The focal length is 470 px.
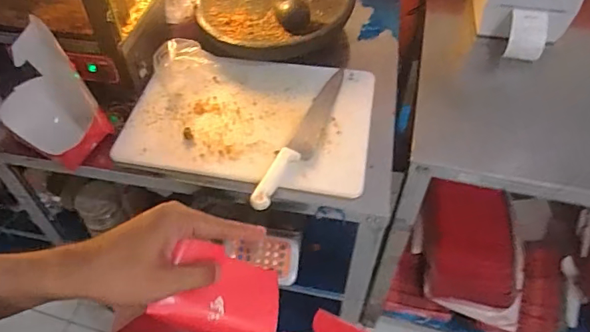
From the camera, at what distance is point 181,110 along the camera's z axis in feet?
2.901

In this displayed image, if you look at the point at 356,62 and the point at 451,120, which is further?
the point at 451,120

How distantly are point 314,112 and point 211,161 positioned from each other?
212 millimetres

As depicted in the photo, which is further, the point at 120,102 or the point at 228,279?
the point at 120,102

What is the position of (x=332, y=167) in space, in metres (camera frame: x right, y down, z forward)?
(0.060, 0.002, 0.799)

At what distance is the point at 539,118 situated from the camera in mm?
1263

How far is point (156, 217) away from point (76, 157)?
0.499m

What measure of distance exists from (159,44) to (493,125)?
90.0 cm

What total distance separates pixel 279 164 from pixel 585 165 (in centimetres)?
88.4

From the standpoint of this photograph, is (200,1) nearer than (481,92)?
Yes

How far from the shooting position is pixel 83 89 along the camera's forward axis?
2.823ft

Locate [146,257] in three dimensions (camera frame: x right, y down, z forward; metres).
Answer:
(-0.112, 0.068, 0.352)

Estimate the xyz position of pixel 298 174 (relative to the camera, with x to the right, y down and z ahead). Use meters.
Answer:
(0.004, 0.013, 0.787)

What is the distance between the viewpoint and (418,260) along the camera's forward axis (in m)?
1.344

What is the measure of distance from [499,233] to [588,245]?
227mm

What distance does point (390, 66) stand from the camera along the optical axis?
3.422 ft

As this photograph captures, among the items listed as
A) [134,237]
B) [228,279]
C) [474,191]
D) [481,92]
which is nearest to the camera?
[134,237]

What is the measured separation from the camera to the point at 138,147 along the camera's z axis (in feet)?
2.732

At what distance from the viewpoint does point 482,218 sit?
4.511 feet

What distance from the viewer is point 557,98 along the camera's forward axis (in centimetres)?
122.5

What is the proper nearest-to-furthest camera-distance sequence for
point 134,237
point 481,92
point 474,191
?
point 134,237
point 481,92
point 474,191

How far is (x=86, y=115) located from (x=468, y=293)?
1.025m

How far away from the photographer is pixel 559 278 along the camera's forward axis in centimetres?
137.0
